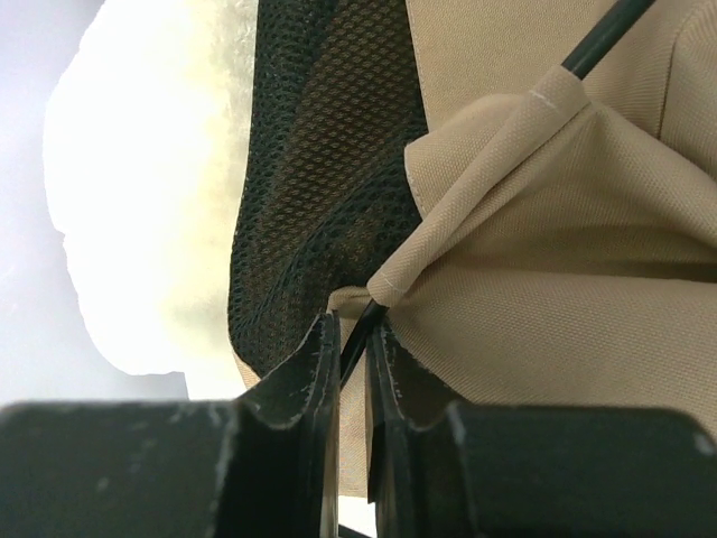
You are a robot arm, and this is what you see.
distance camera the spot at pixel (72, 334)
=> Depth: 51.6 centimeters.
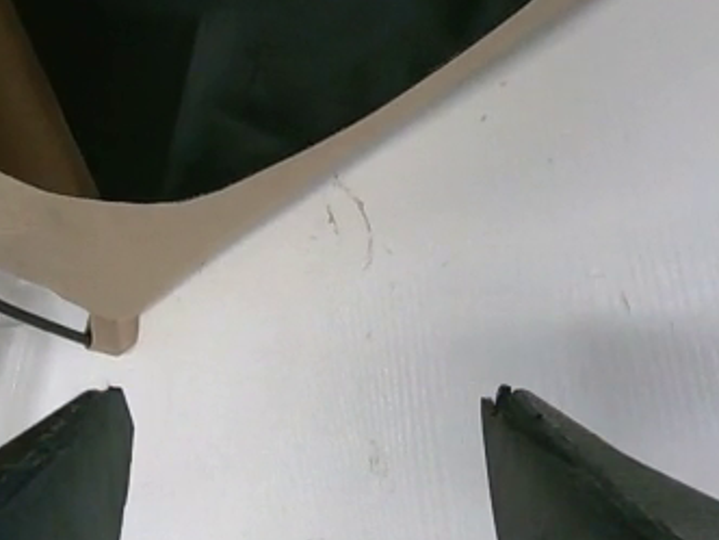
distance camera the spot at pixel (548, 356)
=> Depth: 38.3 centimeters.
